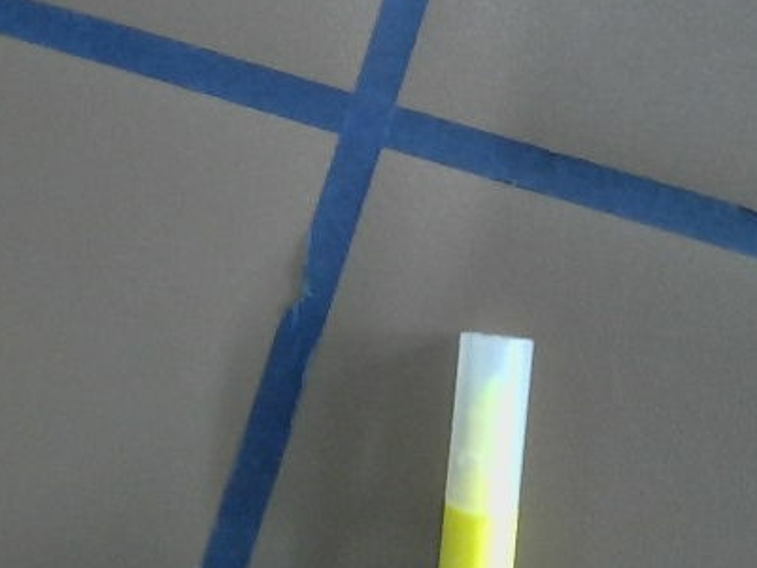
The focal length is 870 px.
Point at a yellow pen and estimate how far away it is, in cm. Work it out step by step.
Location: (495, 363)
Edges: (445, 503), (515, 509)
Apparent size = sqrt((515 - 445)^2 + (509 - 503)^2) = 70 px
Real size ≈ 1.4 cm
Depth = focal length * real size / apparent size = 870 * 1.4 / 70 = 17.4 cm
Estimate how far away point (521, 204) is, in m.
0.197
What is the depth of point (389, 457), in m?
0.193
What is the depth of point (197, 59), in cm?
20.3
